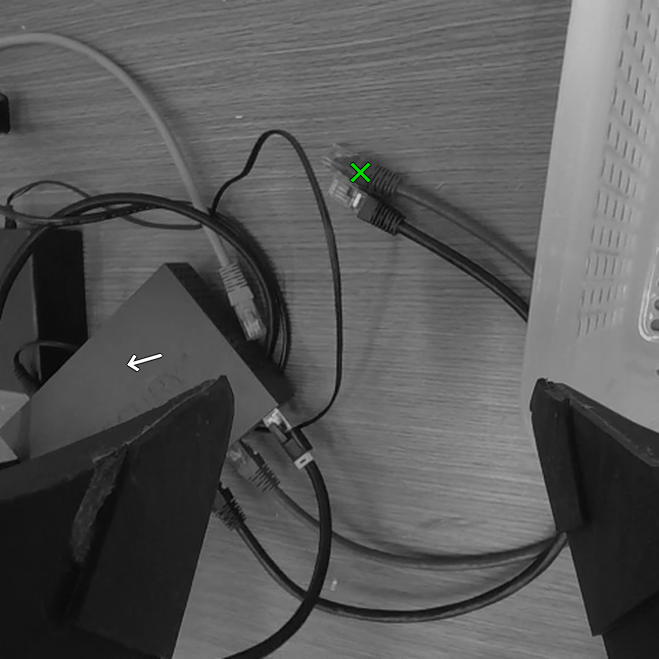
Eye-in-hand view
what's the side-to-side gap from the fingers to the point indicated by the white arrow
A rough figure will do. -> left: 15 centimetres
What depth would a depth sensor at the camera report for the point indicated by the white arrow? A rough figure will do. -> roughly 31 centimetres
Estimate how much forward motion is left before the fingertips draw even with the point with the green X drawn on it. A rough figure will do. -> roughly 15 centimetres
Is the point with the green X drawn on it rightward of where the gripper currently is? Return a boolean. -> false
